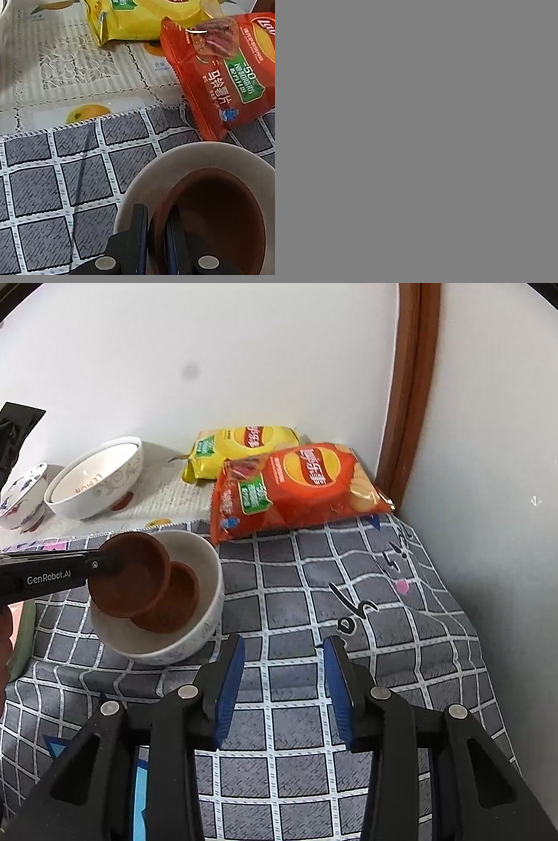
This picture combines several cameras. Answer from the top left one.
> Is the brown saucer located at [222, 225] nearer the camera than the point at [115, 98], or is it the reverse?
brown saucer located at [222, 225]
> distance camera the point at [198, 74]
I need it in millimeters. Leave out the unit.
207
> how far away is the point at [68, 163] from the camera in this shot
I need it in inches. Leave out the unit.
7.6
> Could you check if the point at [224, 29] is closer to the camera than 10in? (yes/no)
Yes.
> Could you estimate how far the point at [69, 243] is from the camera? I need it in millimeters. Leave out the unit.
167
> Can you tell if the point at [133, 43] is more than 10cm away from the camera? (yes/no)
Yes.
